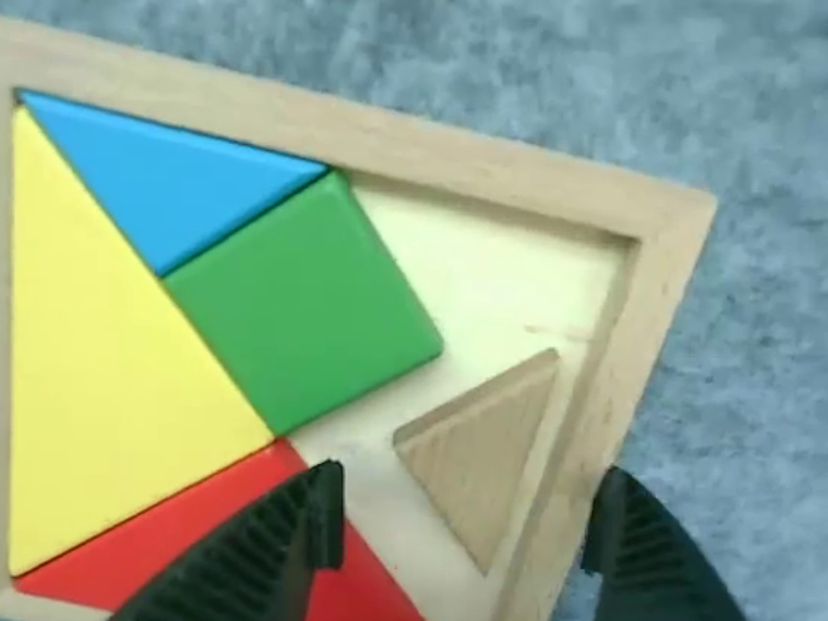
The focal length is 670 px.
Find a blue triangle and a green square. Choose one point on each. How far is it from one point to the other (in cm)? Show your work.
Blue triangle: pixel (165, 169), depth ≈ 11.0 cm
Green square: pixel (299, 304), depth ≈ 11.7 cm
Gap across the image ≈ 3.0 cm
Depth gap = 11.7 - 11.0 = 0.7 cm
Straight-line distance = √(gap across the image² + depth gap²) = √(3.0² + 0.7²) = 3.1 cm
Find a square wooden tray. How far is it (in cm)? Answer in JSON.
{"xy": [653, 297], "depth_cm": 11.5}
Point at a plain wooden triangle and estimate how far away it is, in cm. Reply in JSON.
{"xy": [483, 446], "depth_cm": 12.6}
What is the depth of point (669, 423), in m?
0.13
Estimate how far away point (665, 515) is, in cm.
10.4
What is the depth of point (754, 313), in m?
0.12
